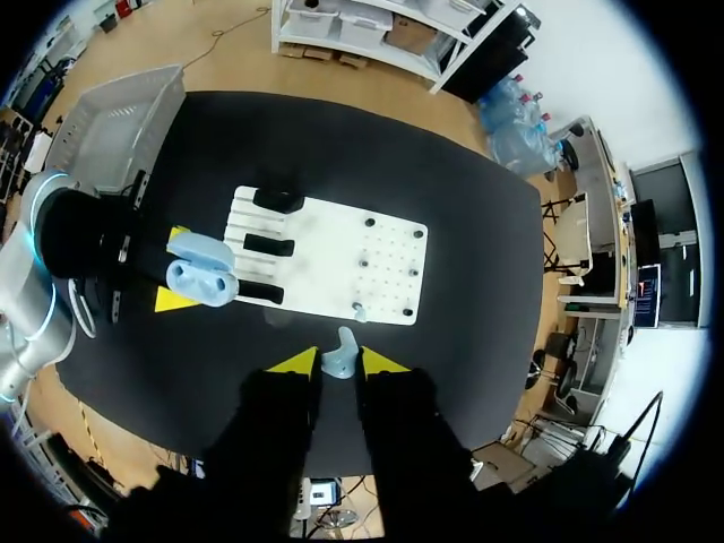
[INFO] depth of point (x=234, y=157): 0.307 m
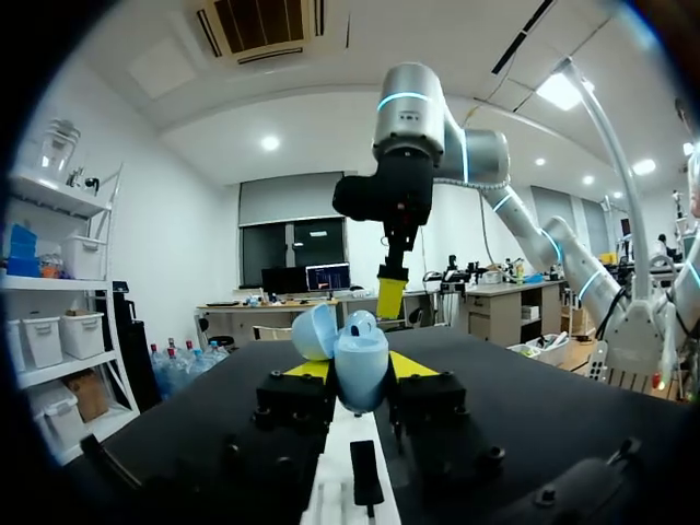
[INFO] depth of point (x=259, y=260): 3.076 m
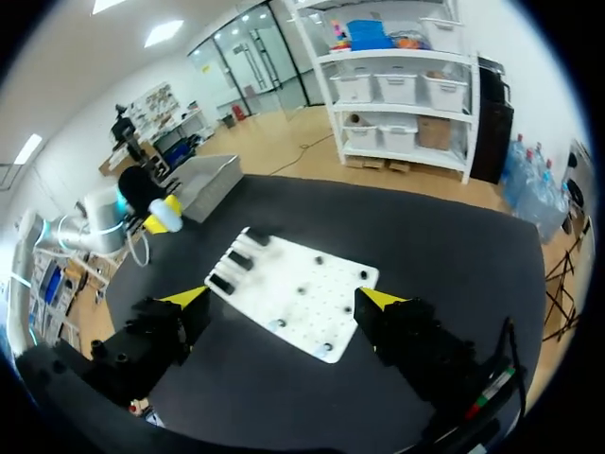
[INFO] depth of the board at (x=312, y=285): 0.308 m
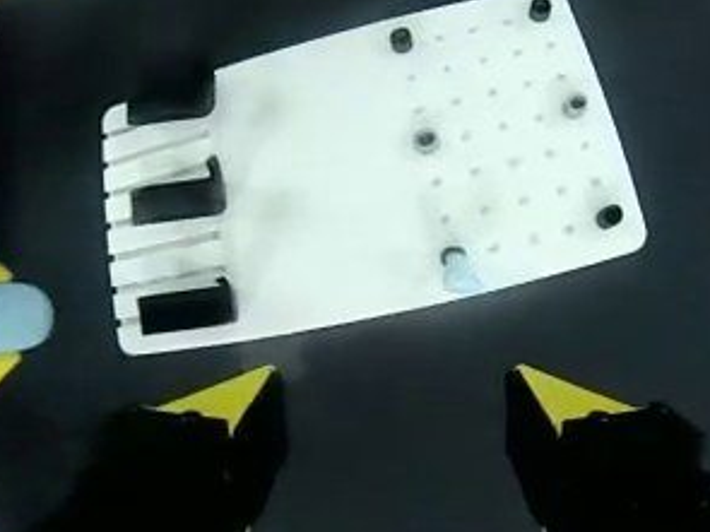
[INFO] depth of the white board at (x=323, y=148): 0.265 m
